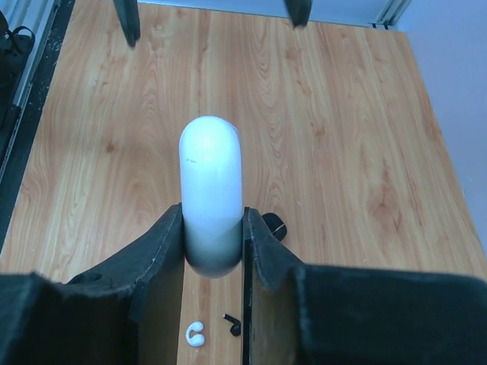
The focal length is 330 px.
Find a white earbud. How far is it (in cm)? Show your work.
Position in the image: (196, 341)
Edges: (194, 322), (194, 346)
Apparent size = 346 - 322 = 24 px
True size ~ 2.8 cm
Depth = focal length * true size / apparent size = 330 * 2.8 / 24 = 38.5 cm
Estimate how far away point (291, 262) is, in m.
0.085
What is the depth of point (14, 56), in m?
0.556
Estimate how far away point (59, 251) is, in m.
0.436
